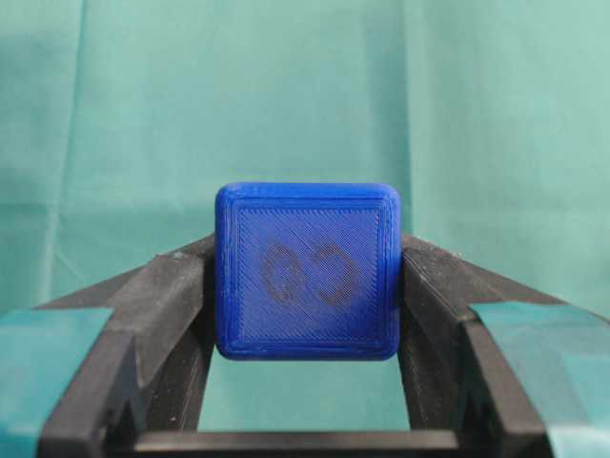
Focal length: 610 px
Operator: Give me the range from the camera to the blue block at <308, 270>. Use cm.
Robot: 13.8
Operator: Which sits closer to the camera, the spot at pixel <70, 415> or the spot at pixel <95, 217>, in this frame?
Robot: spot at pixel <70, 415>
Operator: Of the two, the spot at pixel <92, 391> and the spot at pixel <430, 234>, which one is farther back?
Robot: spot at pixel <430, 234>
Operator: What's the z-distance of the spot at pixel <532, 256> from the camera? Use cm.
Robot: 41.3
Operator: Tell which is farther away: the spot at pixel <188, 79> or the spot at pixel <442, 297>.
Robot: spot at pixel <188, 79>
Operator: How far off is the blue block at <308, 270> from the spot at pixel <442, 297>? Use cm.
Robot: 3.5
